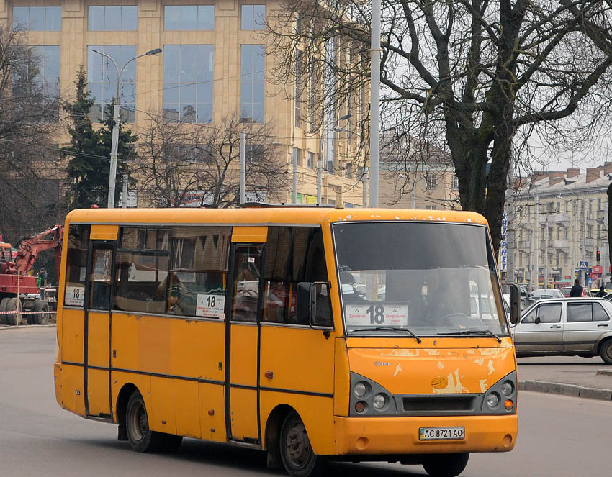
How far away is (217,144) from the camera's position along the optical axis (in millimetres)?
71002

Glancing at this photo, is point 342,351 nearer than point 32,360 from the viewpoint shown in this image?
Yes

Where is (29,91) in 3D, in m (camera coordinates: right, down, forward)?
(-15.44, -8.25, 65.78)

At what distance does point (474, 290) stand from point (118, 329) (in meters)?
4.33

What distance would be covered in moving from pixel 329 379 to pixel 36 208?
175 feet

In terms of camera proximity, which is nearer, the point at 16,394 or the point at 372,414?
the point at 372,414

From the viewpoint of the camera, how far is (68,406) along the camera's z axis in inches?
543

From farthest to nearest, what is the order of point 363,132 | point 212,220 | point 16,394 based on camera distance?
point 363,132, point 16,394, point 212,220

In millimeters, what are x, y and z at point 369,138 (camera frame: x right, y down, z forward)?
(1556, -2444, 28804)

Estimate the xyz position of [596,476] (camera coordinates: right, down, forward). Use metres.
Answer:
(2.68, 2.20, 10.93)

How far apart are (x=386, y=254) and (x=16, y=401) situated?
970 cm

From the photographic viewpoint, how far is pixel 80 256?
13892mm

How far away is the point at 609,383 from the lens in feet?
68.7

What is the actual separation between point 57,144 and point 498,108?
4285cm

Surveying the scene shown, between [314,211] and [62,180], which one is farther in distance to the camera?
[62,180]

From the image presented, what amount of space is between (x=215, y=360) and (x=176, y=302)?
1038 millimetres

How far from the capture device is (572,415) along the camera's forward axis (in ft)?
56.1

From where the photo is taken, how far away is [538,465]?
38.6 feet

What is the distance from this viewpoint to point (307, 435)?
1020 cm

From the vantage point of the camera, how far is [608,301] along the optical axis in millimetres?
27441

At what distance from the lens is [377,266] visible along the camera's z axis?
10.3 metres

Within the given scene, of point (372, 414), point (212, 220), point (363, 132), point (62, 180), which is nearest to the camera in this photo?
point (372, 414)

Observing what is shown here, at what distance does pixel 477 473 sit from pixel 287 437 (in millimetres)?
1995
